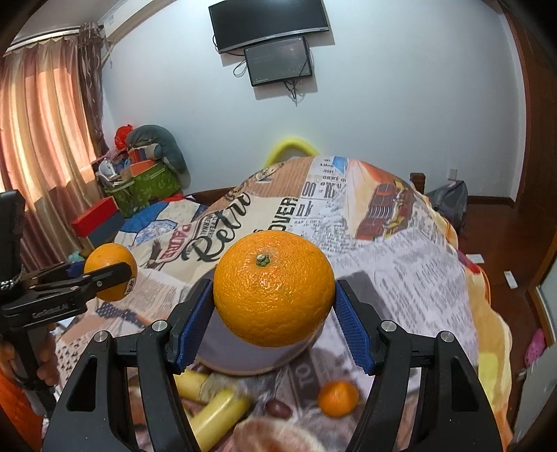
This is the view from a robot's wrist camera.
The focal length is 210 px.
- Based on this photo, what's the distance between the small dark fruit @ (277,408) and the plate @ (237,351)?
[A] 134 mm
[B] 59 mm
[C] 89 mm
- [C] 89 mm
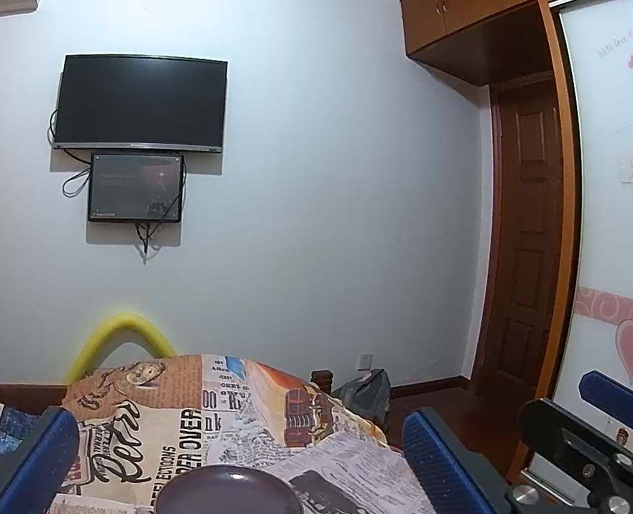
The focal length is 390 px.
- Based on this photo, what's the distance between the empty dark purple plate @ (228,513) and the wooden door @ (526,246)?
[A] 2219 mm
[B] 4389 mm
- [A] 2219 mm
